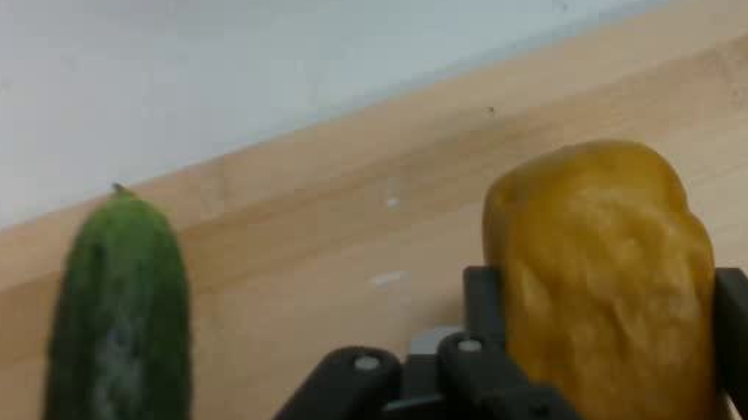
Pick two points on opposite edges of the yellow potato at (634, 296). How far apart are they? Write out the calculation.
Actual size ~ 4.0 cm
Opposite edges: (506, 313), (713, 287)
Size in pixels = sqrt((713 - 506)**2 + (313 - 287)**2) = 209 px
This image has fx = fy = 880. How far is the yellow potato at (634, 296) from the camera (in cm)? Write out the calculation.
Depth = focal length * actual size / size in pixels = 880 * 4.0 / 209 = 16.8 cm
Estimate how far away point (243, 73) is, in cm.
31.3
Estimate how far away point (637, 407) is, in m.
0.156
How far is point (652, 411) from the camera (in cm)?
15.6
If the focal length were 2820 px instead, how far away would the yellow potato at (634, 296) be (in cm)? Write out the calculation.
Depth = focal length * actual size / size in pixels = 2820 * 4.0 / 209 = 54.0 cm
